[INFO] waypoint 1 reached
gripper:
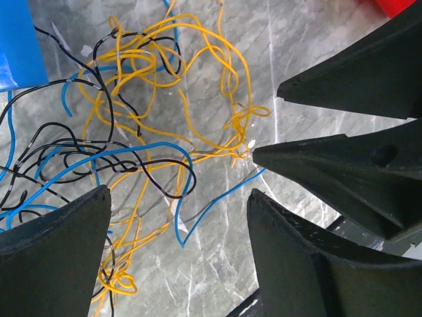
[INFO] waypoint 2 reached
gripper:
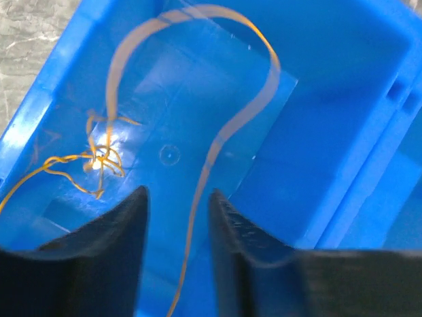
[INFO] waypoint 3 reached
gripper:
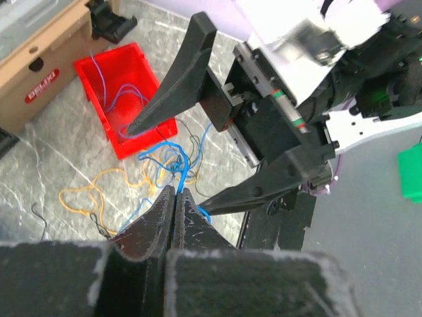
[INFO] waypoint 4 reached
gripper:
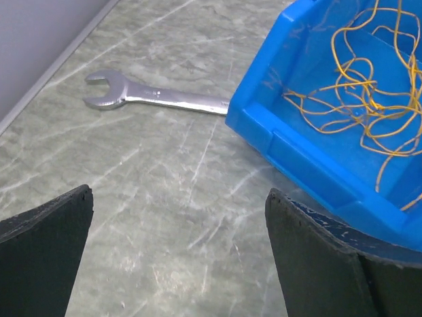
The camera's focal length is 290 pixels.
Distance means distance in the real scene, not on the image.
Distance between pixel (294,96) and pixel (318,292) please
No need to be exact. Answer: 23 cm
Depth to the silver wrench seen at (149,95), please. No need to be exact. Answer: 30 cm
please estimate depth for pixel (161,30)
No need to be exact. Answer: 35 cm
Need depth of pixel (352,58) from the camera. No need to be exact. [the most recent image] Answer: 32 cm
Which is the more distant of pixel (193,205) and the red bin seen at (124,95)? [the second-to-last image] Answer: the red bin seen at (124,95)
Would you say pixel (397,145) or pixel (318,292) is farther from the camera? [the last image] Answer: pixel (397,145)
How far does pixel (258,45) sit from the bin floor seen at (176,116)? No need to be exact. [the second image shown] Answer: 9 cm
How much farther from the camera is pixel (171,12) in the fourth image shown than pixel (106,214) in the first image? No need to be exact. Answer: 23 cm
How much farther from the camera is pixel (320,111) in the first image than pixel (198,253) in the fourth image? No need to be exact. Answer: 4 cm
